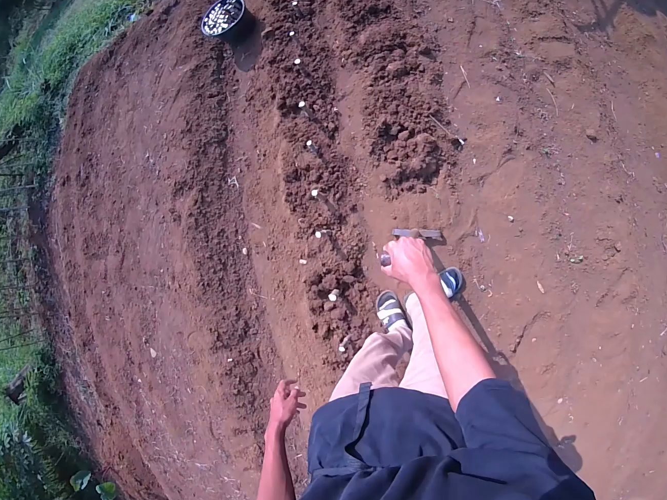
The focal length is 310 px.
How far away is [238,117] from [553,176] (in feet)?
5.546

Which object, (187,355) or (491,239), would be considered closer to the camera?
(491,239)

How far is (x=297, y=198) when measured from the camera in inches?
55.24

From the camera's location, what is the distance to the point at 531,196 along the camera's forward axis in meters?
1.111

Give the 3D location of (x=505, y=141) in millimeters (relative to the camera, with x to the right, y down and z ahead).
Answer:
(726, -480, 1141)

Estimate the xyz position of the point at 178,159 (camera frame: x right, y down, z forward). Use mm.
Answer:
(-886, -508, 1564)

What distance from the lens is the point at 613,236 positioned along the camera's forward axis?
99.5 centimetres

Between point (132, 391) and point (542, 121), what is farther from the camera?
point (132, 391)

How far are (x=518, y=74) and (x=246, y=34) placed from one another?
1.589 metres

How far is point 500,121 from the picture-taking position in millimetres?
1134

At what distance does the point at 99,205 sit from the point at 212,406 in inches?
66.74

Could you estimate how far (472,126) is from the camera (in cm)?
120.8

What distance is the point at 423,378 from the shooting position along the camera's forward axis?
0.620 m

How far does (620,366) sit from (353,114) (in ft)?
6.333

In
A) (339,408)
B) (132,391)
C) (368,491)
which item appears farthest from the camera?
(132,391)

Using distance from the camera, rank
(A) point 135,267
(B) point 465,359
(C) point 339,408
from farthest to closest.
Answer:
(A) point 135,267 → (C) point 339,408 → (B) point 465,359

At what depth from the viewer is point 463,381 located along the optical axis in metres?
0.364

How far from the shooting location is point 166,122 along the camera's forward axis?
1629 millimetres

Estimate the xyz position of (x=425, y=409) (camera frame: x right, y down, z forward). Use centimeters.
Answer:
(16.5, 30.0, 51.2)

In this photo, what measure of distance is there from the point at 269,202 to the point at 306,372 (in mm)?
904

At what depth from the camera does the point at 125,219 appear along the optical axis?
71.37 inches

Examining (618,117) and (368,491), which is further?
(618,117)

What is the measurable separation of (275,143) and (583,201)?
1496 mm
